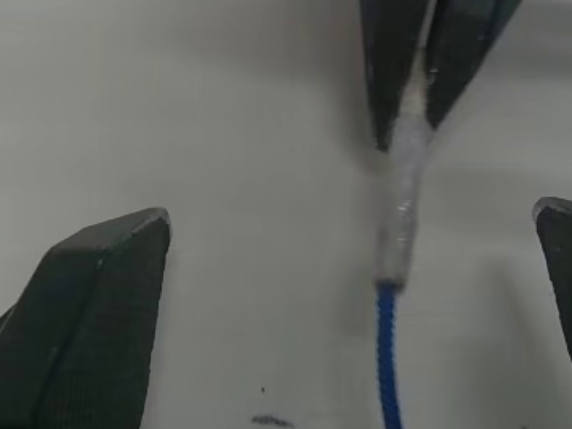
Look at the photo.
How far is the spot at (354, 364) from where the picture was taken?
about 103 millimetres

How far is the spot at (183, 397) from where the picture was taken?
about 99 millimetres

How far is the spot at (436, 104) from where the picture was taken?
about 112 millimetres

